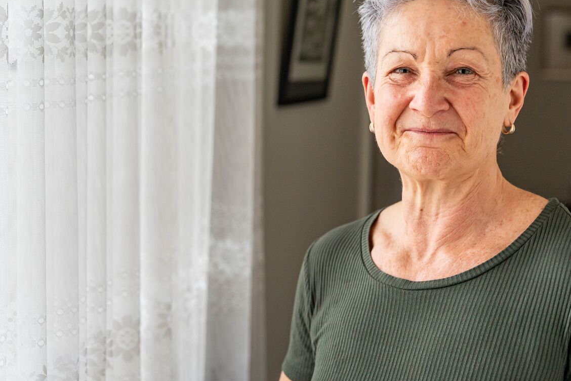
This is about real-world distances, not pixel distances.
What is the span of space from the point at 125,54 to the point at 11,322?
53 cm

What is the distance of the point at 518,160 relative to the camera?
3.25 meters

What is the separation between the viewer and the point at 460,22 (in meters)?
1.02

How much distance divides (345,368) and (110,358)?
51cm

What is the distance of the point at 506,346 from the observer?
3.28 ft

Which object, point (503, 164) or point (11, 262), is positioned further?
point (503, 164)

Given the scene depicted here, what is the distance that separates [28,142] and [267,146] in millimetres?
1330

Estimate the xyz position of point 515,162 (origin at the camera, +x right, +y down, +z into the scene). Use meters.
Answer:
(0.97, -0.12, 3.25)

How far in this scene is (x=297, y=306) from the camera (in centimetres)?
127

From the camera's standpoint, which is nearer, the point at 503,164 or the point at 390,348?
the point at 390,348

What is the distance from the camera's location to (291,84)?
8.27 ft

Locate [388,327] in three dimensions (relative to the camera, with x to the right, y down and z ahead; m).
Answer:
(0.15, 0.19, 1.09)

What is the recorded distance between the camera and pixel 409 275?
112 centimetres

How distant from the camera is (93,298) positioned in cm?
133

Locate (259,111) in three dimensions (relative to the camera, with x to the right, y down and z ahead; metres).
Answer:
(-0.07, -0.22, 2.06)

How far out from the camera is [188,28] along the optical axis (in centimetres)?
162

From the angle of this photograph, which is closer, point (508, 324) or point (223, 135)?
point (508, 324)

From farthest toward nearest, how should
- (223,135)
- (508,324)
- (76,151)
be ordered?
(223,135)
(76,151)
(508,324)

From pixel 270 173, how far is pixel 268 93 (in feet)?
0.85

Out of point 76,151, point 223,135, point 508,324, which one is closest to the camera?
point 508,324

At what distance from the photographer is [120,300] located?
1422 millimetres

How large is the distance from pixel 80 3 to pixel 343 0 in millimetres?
1849

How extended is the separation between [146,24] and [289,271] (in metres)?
1.40
